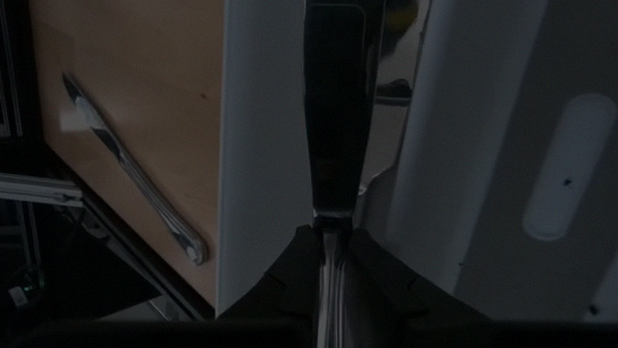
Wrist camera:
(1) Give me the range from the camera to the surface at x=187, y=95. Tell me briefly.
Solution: The camera is 21.9 cm from the surface at x=187, y=95.
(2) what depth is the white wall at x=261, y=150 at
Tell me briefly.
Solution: It's 13.0 cm away.
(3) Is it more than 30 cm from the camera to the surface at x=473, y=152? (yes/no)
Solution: No.
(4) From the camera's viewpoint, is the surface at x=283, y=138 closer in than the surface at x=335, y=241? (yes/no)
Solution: No.
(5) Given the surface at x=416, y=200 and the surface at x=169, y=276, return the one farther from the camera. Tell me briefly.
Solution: The surface at x=169, y=276, I'd say.
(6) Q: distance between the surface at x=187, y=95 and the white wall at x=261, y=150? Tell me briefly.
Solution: About 11.2 cm, straight-line.
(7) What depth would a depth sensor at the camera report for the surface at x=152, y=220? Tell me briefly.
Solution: Looks like 28.1 cm.
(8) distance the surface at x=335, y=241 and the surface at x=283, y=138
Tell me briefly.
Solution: Around 5.0 cm.
